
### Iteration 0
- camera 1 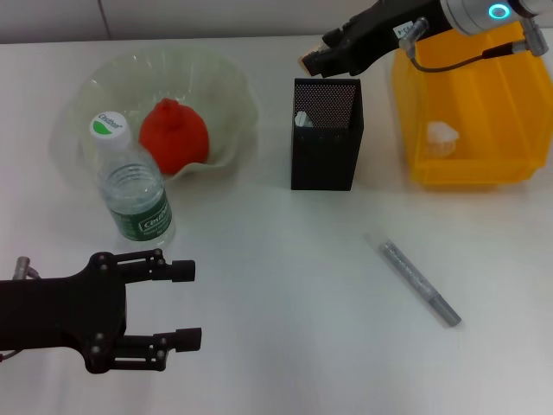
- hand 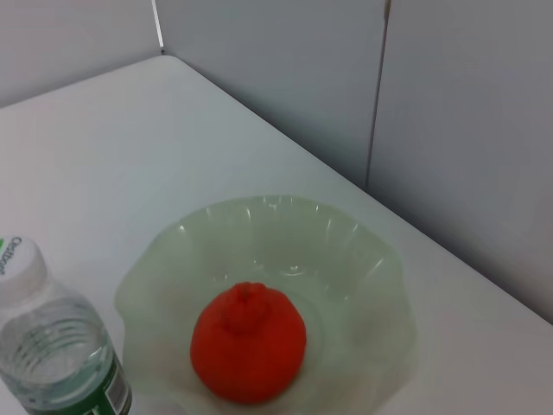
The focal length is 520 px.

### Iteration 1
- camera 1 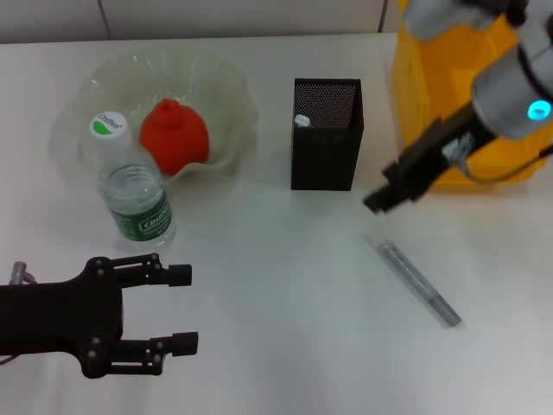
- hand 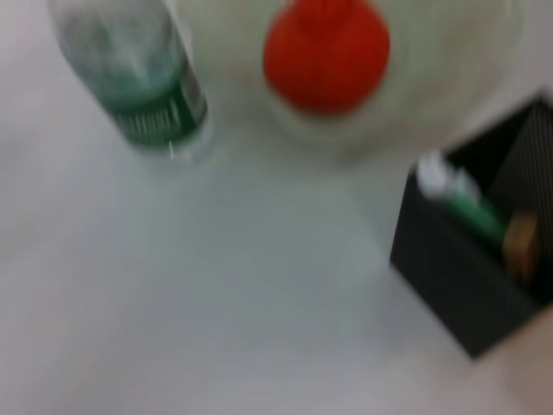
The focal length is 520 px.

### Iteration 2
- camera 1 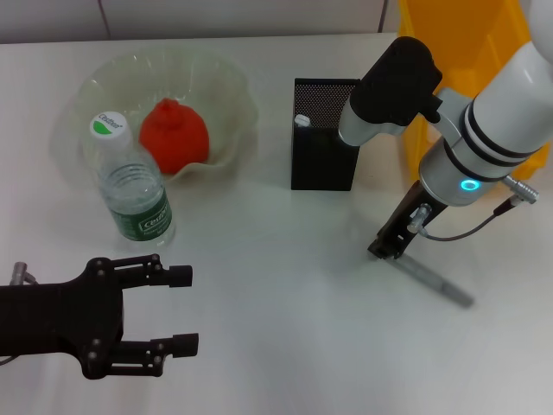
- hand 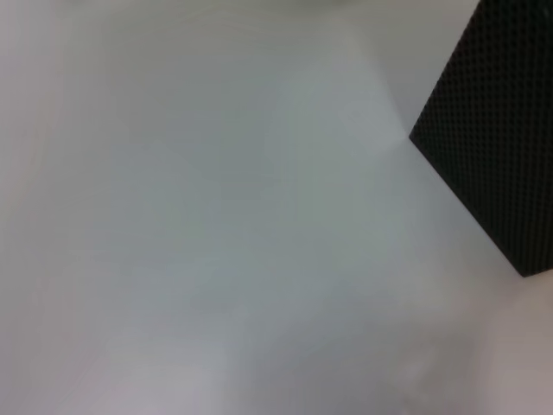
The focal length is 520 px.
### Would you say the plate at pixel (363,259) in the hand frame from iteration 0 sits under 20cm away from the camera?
no

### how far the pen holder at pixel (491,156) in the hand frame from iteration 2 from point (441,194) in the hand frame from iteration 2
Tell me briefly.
Just about 3.9cm.

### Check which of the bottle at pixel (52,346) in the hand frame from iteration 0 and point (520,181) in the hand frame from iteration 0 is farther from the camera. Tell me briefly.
Point (520,181) in the hand frame from iteration 0, by depth.

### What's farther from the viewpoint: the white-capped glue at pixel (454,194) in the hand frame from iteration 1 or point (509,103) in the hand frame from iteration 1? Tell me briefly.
I think point (509,103) in the hand frame from iteration 1.

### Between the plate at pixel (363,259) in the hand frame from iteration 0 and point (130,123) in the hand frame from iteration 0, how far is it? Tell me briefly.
36.7cm

